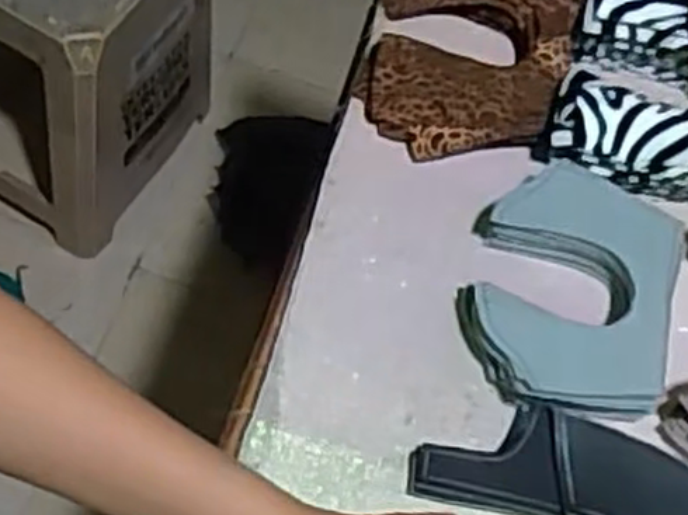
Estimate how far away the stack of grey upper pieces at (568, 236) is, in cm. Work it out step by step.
Opposite edges: (571, 165), (571, 411)
Physical span ≈ 15.3 cm
Span in pixels = 411 − 165 = 246 px
Focal length ≈ 1050 px
Distance = focal length × physical span / span in pixels = 1050 × 15.3 / 246 = 65.3 cm
